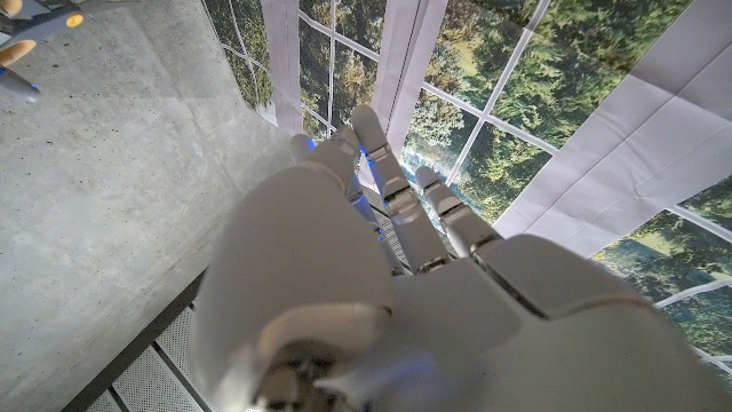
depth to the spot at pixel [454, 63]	0.396m
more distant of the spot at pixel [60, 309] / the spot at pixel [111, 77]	the spot at pixel [60, 309]
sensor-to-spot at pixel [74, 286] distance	0.904m
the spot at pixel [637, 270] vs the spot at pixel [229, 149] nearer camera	the spot at pixel [637, 270]
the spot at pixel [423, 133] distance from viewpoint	0.498m
